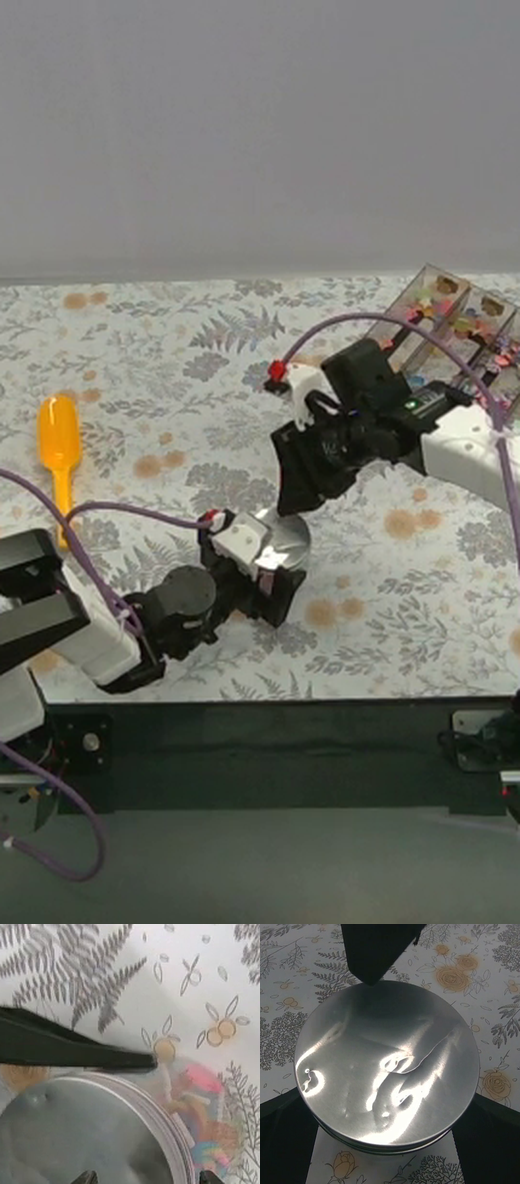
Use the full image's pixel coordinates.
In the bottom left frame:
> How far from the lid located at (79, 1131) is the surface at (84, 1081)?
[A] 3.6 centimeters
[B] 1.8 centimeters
B
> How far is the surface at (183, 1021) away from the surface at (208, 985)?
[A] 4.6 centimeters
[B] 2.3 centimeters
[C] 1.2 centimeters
B
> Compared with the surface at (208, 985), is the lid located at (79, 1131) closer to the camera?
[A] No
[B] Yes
B
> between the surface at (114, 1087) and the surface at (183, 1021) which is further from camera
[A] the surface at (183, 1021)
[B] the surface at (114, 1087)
A
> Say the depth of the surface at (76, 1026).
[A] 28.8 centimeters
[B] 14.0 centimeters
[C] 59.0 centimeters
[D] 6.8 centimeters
A
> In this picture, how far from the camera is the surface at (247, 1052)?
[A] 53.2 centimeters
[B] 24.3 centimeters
B
